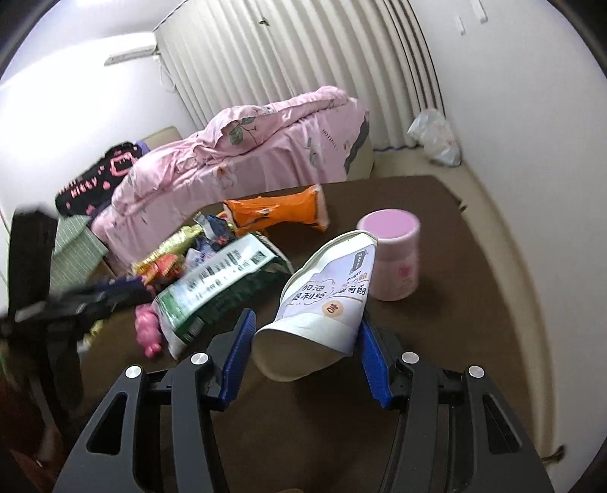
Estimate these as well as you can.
how far is point column 471, row 373 from point column 162, row 172 in real life

Point column 162, row 172 and point column 471, row 373 are 88.2 cm apart.

Any idea how far point column 439, row 135 is from point column 378, row 387?

The segment joining point column 439, row 135 and point column 378, row 387 has a length of 179.5 cm.

Check if point column 461, row 90 is closer to camera than point column 162, row 172. Return a boolean.

False

What is the depth value of point column 122, row 225?

From the lens, point column 122, row 225 is about 100.0 cm away.

